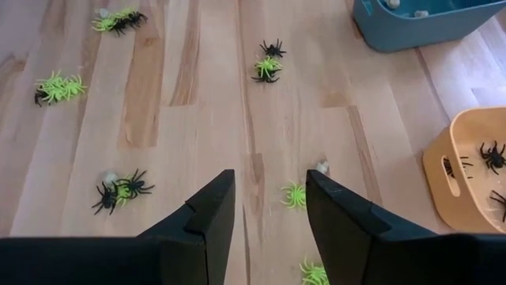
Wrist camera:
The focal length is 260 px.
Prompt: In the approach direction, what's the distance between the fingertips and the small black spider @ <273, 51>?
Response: 23.7 cm

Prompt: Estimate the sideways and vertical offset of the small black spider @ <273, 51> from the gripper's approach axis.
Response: right by 1.5 cm; up by 4.7 cm

